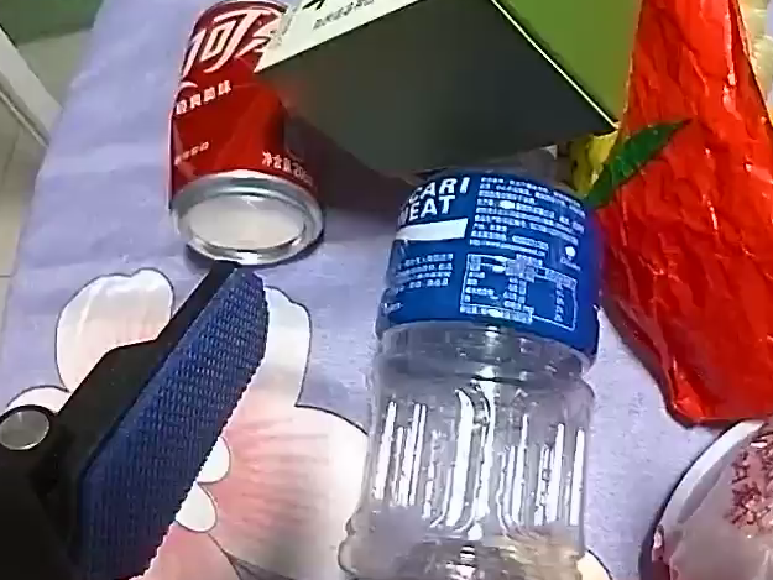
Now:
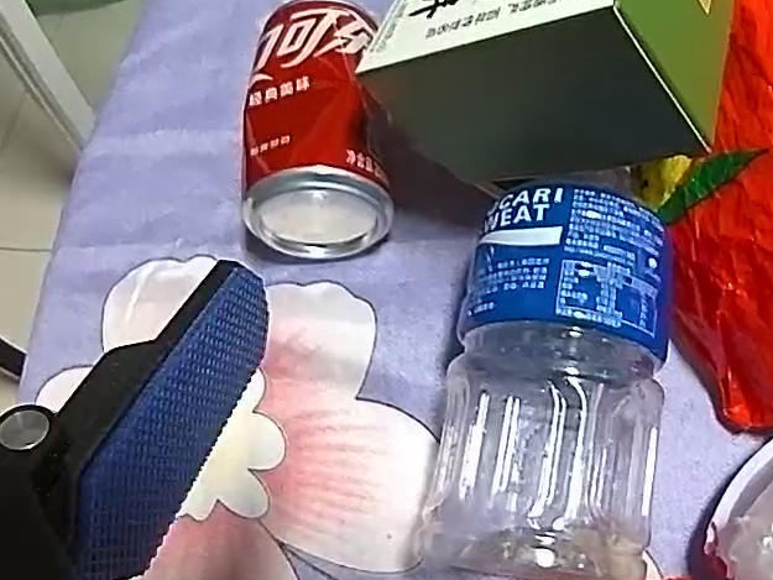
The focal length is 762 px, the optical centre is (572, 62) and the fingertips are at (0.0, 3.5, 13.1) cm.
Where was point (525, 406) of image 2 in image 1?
[435, 412]
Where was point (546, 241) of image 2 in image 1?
[450, 235]
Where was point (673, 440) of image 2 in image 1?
[620, 437]
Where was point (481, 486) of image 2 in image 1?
[399, 496]
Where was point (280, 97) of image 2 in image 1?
[203, 103]
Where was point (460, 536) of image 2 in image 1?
[383, 548]
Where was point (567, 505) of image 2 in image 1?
[482, 515]
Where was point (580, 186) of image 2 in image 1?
[490, 173]
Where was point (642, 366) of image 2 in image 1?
[562, 364]
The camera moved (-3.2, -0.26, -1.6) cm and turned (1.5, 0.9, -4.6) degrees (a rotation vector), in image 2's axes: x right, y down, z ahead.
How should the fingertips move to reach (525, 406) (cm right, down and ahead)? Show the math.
In image 1: (435, 412)
Lens distortion: too large to triangulate
Estimated depth: about 18.6 cm
Right of the camera: about -1.2 cm
Down from the camera: about 9.1 cm
Offset = (right, down, depth) - fingertips = (-1.2, 9.1, 18.6) - (0.0, 3.5, 13.1) = (-1.2, 5.6, 5.5) cm
Between the fingers? no
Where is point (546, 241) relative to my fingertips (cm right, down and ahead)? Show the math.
In image 1: (450, 235)
Lens distortion: small
Corrected for the turn = (450, 235) rotated by (-1.5, -0.9, 4.6) degrees = (422, 246)
Disparity in x = 422 - 546 = -124 px
Pixels from centre = 422 - 572 = -150 px
Depth = (focal length * move right - pixels from centre * move ahead) / disparity = (762 * (-3.2) - (-150) * (-1.6)) / (-124) = (-2438.4 - 240) / (-124) = -2678.4 / (-124) = 21.6 cm
Right of the camera = (x - centre x) * depth / focal length = (546 - 572) * 21.6 / 762 = -0.7 cm
Down from the camera = (y - centre y) * depth / focal length = (241 - 62) * 21.6 / 762 = 5.1 cm
Offset = (right, down, depth) - fingertips = (-0.7, 5.1, 21.6) - (0.0, 3.5, 13.1) = (-0.7, 1.6, 8.5) cm
Between the fingers? no
